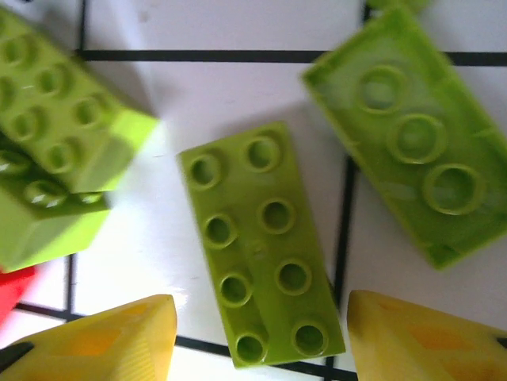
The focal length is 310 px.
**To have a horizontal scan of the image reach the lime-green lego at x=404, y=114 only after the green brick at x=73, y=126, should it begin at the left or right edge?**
Left

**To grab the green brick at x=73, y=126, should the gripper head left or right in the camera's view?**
Left

